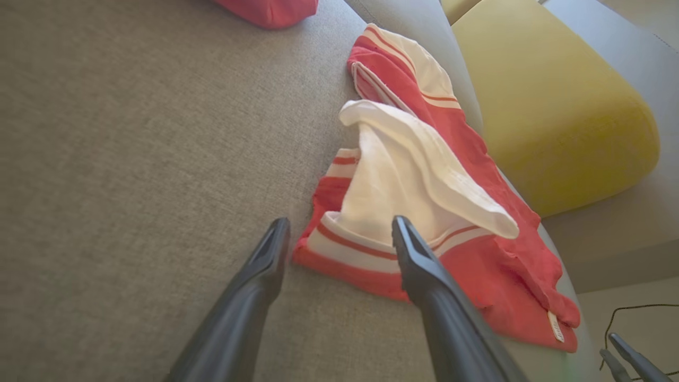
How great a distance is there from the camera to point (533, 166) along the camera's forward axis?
27.39 inches

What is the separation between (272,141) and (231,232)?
52 millimetres

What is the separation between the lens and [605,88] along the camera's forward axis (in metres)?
0.603

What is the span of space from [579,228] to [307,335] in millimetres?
973

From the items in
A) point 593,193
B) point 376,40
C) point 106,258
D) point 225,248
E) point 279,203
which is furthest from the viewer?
point 593,193

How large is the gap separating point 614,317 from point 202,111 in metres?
1.134

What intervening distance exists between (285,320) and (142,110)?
0.334ft

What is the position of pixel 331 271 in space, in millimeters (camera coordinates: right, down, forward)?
(-4, 32, 121)

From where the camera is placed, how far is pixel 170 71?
11.1 centimetres

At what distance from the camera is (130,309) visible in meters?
0.079

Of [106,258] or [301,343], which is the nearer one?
[106,258]

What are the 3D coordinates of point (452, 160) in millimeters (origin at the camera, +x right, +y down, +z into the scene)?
(69, -26, 158)

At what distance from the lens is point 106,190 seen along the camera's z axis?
8.4 cm

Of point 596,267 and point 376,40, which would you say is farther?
point 596,267

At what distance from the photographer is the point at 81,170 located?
0.081 metres

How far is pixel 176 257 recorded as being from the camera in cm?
9.1

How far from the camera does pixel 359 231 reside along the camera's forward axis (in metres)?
0.114

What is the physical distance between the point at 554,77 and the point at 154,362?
101.5 cm

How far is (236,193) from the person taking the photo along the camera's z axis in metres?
0.112

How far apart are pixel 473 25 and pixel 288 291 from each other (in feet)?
5.102

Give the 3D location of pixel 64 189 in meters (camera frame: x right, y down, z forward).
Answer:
(-0.086, -0.004, 0.077)

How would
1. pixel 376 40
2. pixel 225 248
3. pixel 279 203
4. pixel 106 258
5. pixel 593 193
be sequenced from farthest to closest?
pixel 593 193 > pixel 376 40 > pixel 279 203 > pixel 225 248 > pixel 106 258
